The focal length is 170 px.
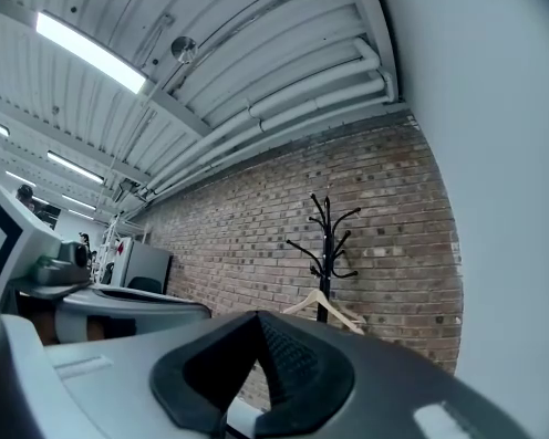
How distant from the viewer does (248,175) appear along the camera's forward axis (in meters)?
1.589

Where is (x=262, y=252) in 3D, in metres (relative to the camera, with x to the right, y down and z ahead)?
(-0.082, 0.239, 1.184)

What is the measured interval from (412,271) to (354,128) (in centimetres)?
103.5

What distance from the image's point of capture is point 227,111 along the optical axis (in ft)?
4.967

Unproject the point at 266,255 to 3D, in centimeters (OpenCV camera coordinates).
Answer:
(-5.7, 25.8, 116.0)

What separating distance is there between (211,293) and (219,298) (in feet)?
0.364

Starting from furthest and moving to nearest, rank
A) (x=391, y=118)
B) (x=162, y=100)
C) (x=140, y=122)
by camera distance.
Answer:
1. (x=140, y=122)
2. (x=162, y=100)
3. (x=391, y=118)

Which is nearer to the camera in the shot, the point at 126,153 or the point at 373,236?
the point at 373,236

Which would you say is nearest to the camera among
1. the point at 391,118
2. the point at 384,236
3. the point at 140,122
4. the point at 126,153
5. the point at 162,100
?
the point at 384,236

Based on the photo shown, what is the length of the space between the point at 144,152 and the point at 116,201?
7.354ft

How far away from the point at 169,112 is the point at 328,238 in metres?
1.764

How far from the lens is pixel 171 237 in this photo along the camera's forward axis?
2.061 m

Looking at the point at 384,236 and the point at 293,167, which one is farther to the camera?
the point at 293,167

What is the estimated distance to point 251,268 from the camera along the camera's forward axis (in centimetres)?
118.7

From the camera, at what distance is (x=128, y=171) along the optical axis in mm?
2329

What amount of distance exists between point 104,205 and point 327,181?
5.864 meters

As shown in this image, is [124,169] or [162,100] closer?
[162,100]

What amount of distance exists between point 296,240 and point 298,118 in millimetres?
940

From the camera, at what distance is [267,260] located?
1.143 m

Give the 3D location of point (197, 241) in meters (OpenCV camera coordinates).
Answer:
(-0.825, 0.233, 1.672)

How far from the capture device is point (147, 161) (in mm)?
2284

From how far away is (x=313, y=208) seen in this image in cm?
110.0

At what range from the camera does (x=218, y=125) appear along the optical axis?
1.688 metres
